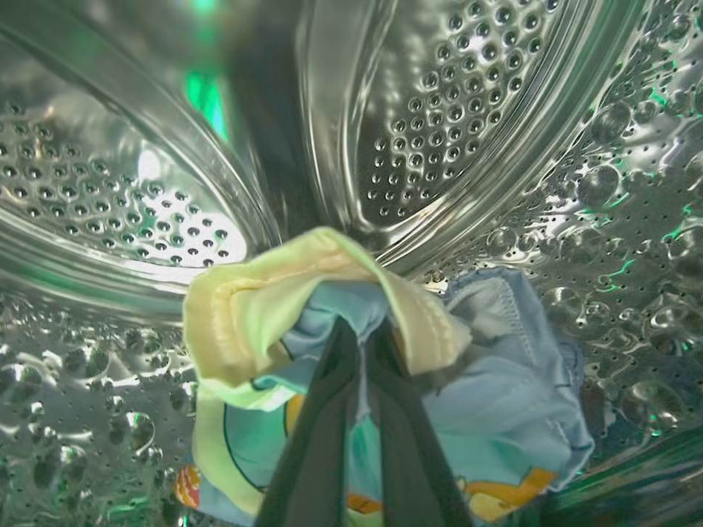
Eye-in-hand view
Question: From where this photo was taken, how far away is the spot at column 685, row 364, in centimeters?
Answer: 16.7

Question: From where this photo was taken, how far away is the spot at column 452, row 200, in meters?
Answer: 0.307

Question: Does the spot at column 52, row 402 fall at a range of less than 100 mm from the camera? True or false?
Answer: false

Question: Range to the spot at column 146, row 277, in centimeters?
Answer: 31.5

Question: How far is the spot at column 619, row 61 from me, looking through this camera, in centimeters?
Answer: 21.0

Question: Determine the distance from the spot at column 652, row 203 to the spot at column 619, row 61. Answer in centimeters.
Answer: 8.8

